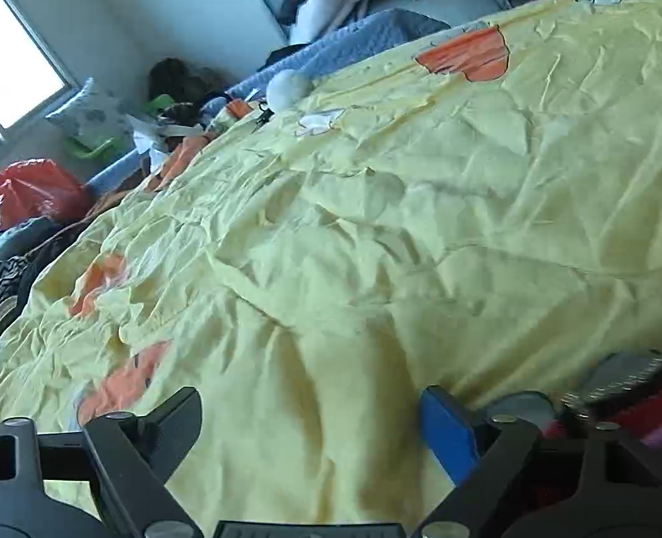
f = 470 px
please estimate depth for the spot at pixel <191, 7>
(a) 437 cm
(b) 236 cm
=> b
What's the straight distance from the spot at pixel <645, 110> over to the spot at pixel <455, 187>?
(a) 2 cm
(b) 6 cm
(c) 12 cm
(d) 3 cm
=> c
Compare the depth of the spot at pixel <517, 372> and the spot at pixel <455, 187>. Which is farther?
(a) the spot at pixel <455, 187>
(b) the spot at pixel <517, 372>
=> a
